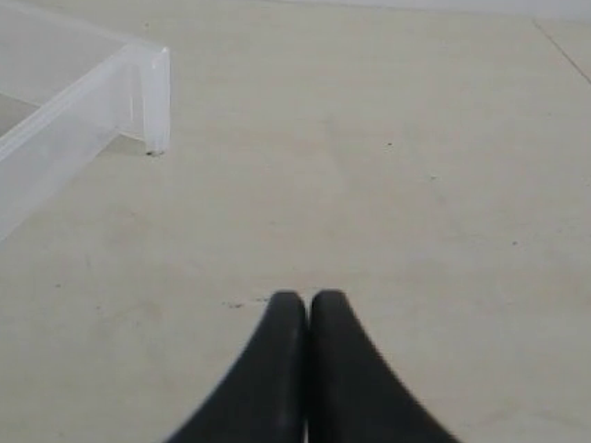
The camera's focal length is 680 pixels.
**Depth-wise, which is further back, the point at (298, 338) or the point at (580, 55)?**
the point at (580, 55)

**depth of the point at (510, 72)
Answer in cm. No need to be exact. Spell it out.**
sixty centimetres

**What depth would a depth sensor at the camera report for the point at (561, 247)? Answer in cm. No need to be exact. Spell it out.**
forty-two centimetres

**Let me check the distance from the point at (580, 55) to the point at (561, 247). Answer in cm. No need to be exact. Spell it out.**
thirty-one centimetres

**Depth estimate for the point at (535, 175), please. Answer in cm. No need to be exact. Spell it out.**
forty-eight centimetres

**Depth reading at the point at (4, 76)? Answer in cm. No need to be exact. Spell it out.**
forty-seven centimetres

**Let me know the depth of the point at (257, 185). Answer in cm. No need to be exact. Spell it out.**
forty-three centimetres

